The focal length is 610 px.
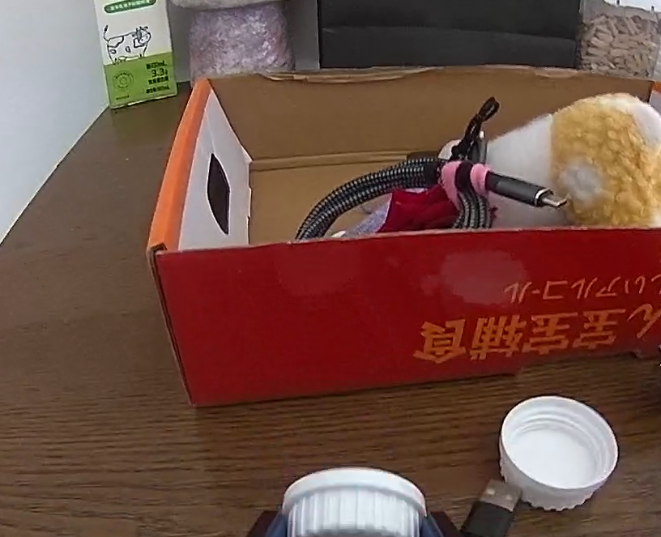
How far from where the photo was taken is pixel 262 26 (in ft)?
1.859

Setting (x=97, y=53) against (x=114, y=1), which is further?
(x=97, y=53)

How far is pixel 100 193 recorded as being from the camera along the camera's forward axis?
0.414 meters

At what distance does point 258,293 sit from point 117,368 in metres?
0.096

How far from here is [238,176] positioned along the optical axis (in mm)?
369

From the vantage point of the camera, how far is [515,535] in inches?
6.91

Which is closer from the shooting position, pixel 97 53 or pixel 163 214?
pixel 163 214

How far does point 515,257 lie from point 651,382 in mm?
96

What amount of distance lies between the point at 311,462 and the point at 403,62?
0.466 m

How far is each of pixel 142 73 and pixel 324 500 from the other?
55.6 centimetres

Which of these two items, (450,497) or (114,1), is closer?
(450,497)

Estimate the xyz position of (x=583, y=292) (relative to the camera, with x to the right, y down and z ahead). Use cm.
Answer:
(9.4, 0.7, 21.3)

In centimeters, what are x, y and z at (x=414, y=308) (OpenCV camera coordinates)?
(2.9, 1.4, 20.9)

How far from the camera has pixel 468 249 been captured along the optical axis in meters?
0.197

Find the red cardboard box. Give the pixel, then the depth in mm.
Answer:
[442, 314], 212 mm

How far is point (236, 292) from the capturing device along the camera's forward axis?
19.8cm

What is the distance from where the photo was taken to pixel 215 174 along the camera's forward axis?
12.14 inches

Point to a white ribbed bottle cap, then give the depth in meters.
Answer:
(353, 534), 0.132 meters

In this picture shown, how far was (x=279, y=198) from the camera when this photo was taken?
37.6 centimetres
